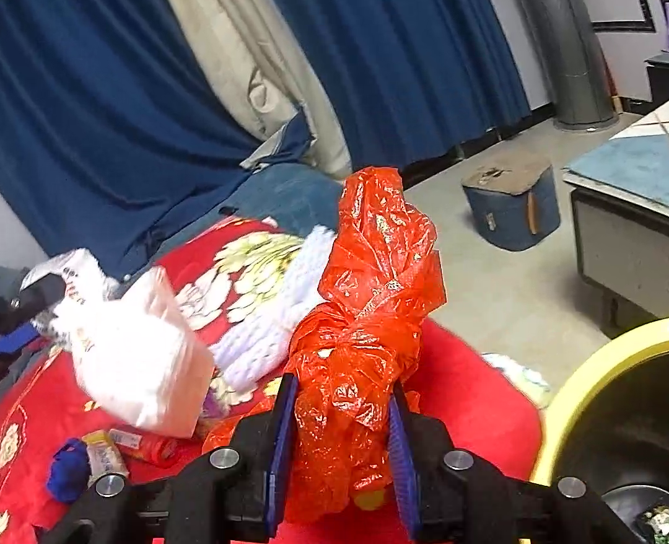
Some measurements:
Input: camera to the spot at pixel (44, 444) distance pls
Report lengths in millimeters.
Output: Approximately 348 mm.
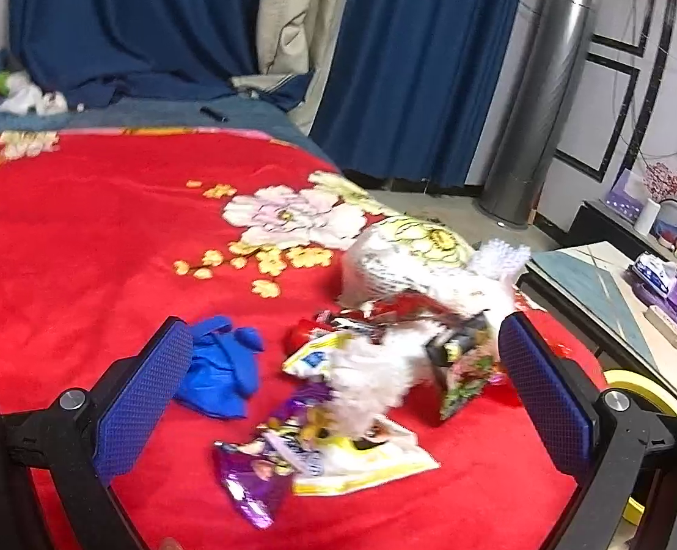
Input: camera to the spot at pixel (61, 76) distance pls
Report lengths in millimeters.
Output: Approximately 915 mm.
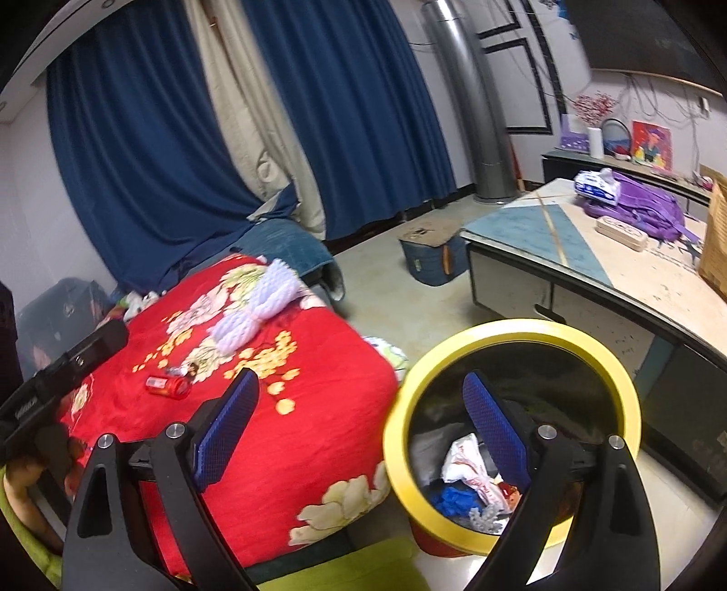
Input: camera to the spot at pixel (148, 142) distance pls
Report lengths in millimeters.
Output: Approximately 1135 mm.
